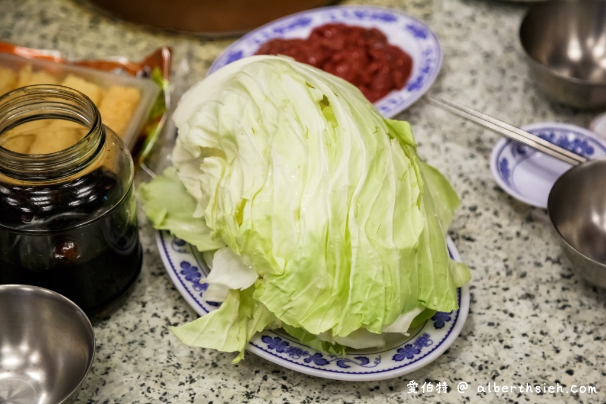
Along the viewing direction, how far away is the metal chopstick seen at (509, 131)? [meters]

About 0.770 m.

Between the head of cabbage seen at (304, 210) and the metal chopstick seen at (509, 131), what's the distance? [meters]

About 0.224 m.

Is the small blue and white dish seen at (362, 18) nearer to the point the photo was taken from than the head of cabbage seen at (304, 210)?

Nope.

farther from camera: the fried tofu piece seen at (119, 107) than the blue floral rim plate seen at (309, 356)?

Yep.

